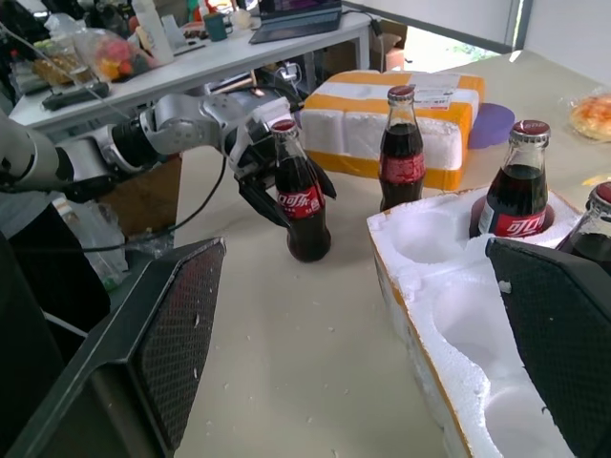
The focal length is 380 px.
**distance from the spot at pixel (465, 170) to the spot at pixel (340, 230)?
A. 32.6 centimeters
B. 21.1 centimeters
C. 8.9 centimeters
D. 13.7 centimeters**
B

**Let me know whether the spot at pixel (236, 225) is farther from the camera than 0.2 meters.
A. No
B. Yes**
B

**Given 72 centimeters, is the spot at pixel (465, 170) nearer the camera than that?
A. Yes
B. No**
A

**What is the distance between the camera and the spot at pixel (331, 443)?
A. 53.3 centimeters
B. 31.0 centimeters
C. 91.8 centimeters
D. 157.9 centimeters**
B

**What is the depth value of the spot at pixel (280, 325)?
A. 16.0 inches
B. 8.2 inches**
A

